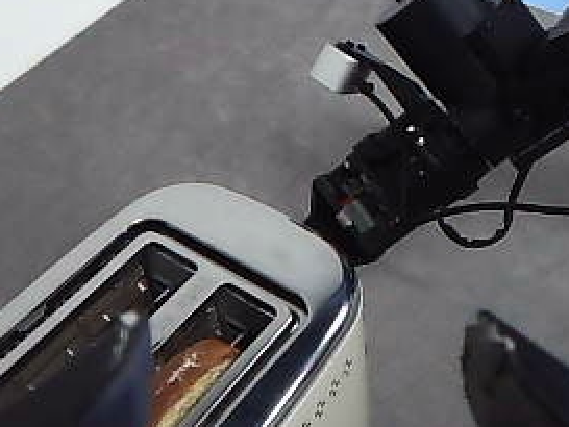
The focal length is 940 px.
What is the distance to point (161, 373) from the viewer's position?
46.3cm

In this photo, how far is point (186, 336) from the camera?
47.7 cm

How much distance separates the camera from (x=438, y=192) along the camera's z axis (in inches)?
23.31

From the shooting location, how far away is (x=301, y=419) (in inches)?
17.86

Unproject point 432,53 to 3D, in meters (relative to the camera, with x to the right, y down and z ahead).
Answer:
(0.085, -0.092, 0.537)

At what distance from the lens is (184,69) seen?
0.918 meters

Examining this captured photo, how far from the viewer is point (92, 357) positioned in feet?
0.383

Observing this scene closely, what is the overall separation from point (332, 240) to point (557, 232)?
195mm

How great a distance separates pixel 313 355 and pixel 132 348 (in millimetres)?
340

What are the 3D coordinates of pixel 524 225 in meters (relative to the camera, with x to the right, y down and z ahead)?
(0.187, 0.010, 0.734)

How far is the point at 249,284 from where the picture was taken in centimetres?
48.9

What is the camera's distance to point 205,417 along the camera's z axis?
433 mm

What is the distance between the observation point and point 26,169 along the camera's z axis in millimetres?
836

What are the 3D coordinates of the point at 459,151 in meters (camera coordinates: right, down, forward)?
(0.106, -0.038, 0.569)
